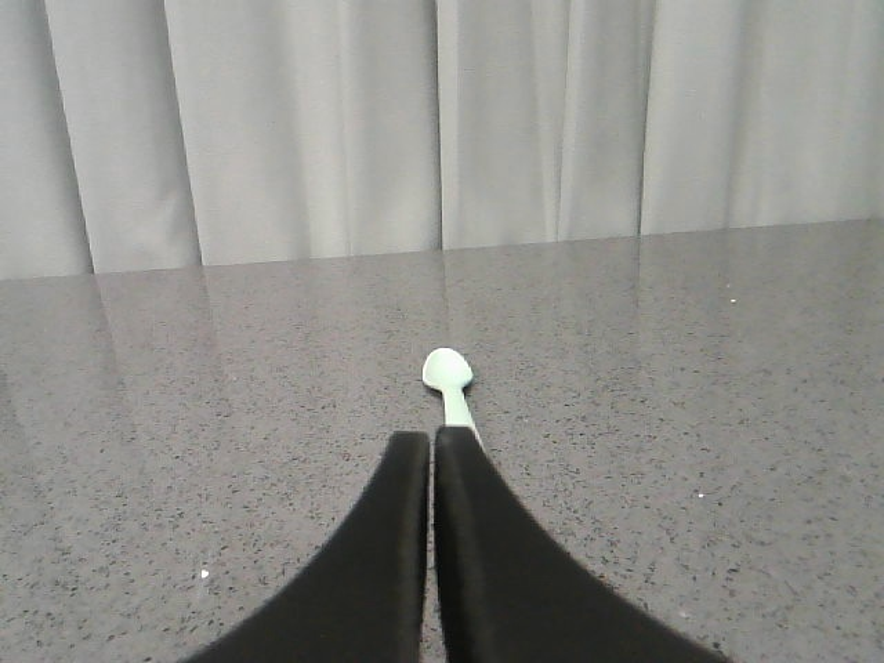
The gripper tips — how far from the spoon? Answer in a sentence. It measures 32.7 centimeters.
